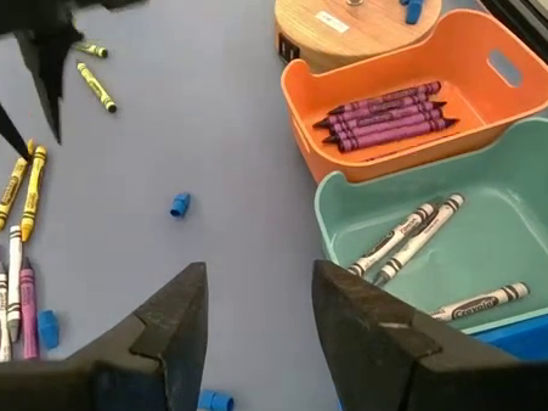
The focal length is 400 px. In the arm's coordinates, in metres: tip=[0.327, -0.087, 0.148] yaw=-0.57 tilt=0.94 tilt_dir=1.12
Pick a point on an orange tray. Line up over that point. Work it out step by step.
Orange tray: at (478, 95)
Where the gripper would land: (276, 384)
Error right in the image: about 0.165 m
Error up in the image: about 0.193 m
Image right, in the arm's axes = (cos(yaw), sin(yaw)) = (cos(-0.57), sin(-0.57)) = (0.842, -0.540)
Image up, in the arm's axes = (-sin(yaw), cos(yaw)) = (0.540, 0.842)
Move = error right * image right + error up * image up = 0.165 * (0.842, -0.540) + 0.193 * (0.540, 0.842) = (0.243, 0.073) m
Target = tip + move = (0.327, -0.087) + (0.243, 0.073) = (0.570, -0.014) m
Length of the move = sqrt(0.243^2 + 0.073^2) = 0.254 m
Lined up already (within 0.02 m)? 0.254 >= 0.02, so no
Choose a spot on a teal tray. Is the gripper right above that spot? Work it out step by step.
Teal tray: at (429, 237)
Where the gripper would land: (276, 384)
Error right in the image: about 0.106 m
Error up in the image: about 0.085 m
Image right, in the arm's axes = (cos(yaw), sin(yaw)) = (cos(-0.57), sin(-0.57)) = (0.842, -0.540)
Image up, in the arm's axes = (-sin(yaw), cos(yaw)) = (0.540, 0.842)
Move = error right * image right + error up * image up = 0.106 * (0.842, -0.540) + 0.085 * (0.540, 0.842) = (0.135, 0.014) m
Target = tip + move = (0.327, -0.087) + (0.135, 0.014) = (0.462, -0.073) m
Length of the move = sqrt(0.135^2 + 0.014^2) = 0.136 m
Lined up (within 0.02 m)? 0.136 >= 0.02, so no
